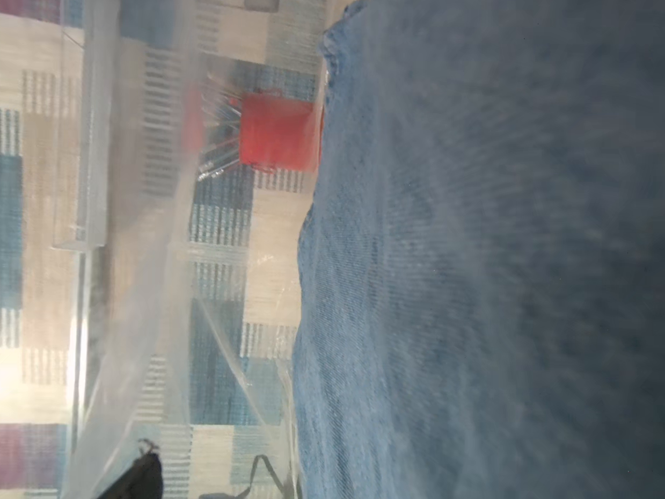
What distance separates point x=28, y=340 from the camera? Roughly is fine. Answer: 651 millimetres
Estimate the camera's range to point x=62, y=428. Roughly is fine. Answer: 681 millimetres
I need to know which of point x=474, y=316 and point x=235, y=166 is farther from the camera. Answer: Point x=235, y=166
